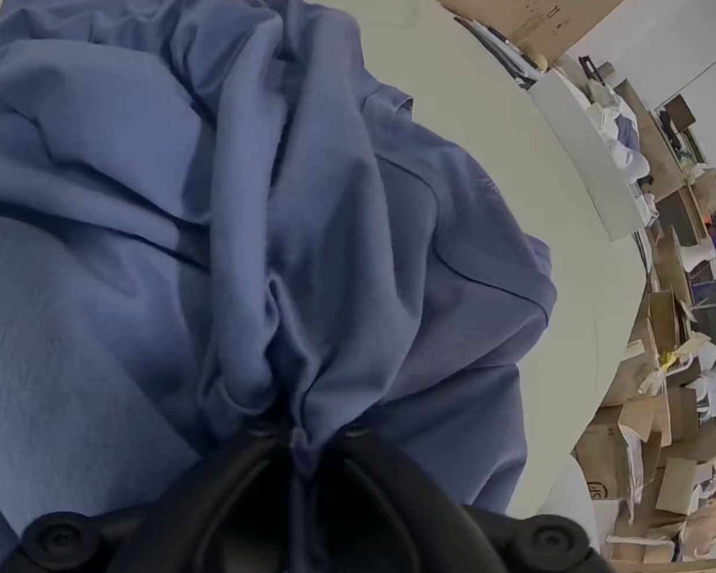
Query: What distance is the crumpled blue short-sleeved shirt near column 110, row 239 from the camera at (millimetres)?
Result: Roughly 87 mm.
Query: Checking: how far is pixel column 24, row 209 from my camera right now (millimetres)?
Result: Roughly 71 mm.
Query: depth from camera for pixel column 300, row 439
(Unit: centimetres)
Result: Roughly 9.1 cm.
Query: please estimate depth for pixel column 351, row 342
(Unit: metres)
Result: Roughly 0.100 m.
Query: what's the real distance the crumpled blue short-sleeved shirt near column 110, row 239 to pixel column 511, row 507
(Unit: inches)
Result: Roughly 9.6 in.
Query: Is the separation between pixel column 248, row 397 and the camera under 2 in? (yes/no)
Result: No.
